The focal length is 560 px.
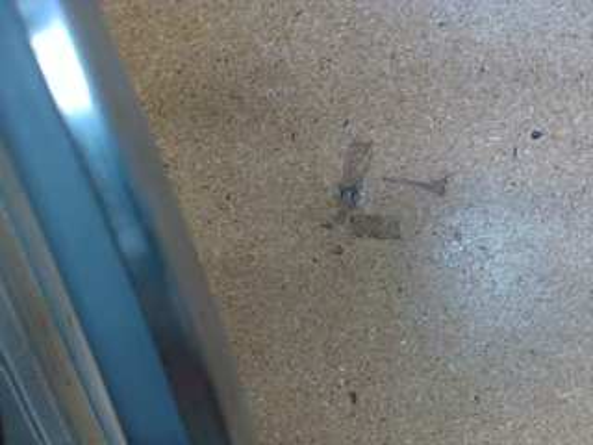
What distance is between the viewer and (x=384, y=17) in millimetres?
237

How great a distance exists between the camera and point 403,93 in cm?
24.3

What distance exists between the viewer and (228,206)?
27.3 cm

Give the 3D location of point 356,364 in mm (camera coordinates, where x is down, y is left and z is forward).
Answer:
(70, -25, 280)

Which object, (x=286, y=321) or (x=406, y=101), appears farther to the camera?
(x=286, y=321)

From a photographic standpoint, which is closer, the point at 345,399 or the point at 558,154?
the point at 558,154

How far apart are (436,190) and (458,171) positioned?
0.01 metres

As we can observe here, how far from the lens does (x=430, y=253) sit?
258 mm

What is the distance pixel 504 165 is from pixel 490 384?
0.10 m

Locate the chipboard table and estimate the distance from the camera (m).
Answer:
(390, 241), 0.261 m

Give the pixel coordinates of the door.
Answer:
(93,241)

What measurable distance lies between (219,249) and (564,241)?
15.7 cm

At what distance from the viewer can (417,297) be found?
0.27 metres

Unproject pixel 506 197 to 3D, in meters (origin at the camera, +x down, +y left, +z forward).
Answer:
(-0.010, -0.086, 0.245)

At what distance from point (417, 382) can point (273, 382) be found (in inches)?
2.88

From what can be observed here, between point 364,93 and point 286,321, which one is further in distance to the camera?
point 286,321

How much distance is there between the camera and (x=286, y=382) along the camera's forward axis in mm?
290

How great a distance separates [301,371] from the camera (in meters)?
0.29

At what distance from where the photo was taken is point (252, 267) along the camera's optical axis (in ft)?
0.91
